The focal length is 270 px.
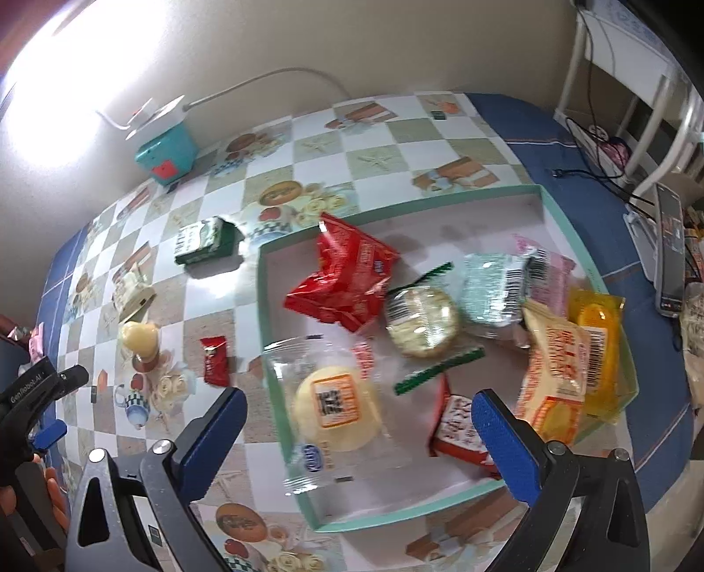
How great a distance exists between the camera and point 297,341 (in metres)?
0.182

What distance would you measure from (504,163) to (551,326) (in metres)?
0.237

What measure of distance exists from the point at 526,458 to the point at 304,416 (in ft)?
0.409

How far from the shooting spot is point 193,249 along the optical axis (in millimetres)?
240

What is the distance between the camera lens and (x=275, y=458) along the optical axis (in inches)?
7.23

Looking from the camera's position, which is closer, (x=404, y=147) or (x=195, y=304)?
(x=195, y=304)

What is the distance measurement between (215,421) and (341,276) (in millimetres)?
127

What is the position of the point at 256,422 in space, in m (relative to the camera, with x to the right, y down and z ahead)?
(-0.082, 0.092, 0.196)

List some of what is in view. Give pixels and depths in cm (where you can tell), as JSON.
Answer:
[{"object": "small red candy", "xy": [213, 358], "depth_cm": 20.4}, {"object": "clear-wrapped yellow bun", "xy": [337, 403]}, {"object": "teal-rimmed tray", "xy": [398, 210], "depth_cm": 22.3}, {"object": "round cracker pack", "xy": [423, 320], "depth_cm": 17.7}, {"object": "red bag", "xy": [348, 274], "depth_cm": 18.3}, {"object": "white rack", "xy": [647, 130]}]

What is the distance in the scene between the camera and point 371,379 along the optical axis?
165 millimetres

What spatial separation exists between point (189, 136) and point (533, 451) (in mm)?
554

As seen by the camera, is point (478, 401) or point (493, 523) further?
point (493, 523)

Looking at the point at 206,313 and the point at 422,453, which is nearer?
the point at 422,453

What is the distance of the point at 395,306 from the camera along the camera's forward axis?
0.622 ft

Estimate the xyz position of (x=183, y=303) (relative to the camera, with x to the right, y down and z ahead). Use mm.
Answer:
(-185, -7, 246)

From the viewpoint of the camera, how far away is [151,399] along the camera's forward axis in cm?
21.1

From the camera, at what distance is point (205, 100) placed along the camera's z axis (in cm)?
25.0

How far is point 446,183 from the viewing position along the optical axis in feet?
0.851
